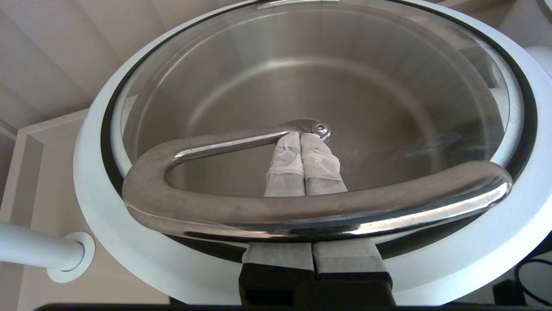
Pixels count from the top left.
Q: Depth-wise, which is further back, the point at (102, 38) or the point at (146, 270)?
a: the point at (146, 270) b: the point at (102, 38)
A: b: the point at (102, 38)
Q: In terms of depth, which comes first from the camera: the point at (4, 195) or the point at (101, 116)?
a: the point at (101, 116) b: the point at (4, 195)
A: a: the point at (101, 116)
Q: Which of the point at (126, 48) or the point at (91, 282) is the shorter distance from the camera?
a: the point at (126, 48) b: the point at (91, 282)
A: b: the point at (91, 282)
